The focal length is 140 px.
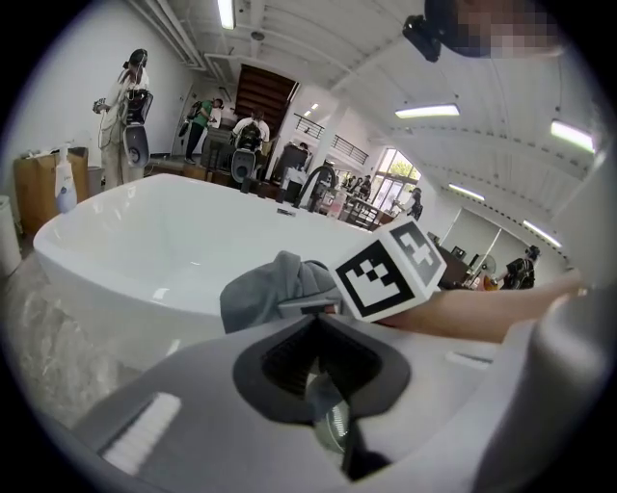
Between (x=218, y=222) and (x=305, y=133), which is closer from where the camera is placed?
(x=218, y=222)

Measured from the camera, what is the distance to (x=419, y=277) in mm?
92

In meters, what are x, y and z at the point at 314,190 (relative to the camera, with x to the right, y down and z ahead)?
(0.072, -1.311, 3.324)

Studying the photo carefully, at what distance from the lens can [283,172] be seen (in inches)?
103.55

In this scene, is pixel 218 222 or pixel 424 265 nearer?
pixel 424 265

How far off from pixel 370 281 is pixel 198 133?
3.783 m

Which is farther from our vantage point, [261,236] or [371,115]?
[371,115]

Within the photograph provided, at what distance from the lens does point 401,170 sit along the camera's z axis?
612.7 cm

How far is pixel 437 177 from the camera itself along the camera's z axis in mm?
3840

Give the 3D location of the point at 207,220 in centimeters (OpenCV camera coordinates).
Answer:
(-51.3, -12.4, 62.3)

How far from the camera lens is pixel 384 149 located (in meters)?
6.574

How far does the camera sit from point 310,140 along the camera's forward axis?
6591mm

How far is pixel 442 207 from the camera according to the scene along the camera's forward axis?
4450 millimetres

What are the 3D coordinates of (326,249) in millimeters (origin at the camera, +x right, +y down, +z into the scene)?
(97, 31, 953)

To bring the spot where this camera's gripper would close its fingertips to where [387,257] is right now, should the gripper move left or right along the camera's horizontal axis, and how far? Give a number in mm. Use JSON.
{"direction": "right", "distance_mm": 48}

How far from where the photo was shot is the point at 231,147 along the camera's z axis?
1.885m

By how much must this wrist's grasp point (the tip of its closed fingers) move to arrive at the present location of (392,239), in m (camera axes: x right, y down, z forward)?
(0.053, -0.058, -0.009)

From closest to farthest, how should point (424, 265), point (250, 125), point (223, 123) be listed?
point (424, 265)
point (250, 125)
point (223, 123)

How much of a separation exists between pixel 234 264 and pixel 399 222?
32.10 inches

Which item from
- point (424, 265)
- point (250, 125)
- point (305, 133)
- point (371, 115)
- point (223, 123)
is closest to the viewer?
point (424, 265)

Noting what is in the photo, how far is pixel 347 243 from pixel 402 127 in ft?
12.006

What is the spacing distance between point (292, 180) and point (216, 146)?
1.396 metres

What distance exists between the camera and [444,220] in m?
4.376

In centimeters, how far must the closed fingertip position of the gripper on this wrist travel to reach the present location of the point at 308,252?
80.0

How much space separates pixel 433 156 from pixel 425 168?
0.972m

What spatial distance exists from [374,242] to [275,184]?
128.74 inches
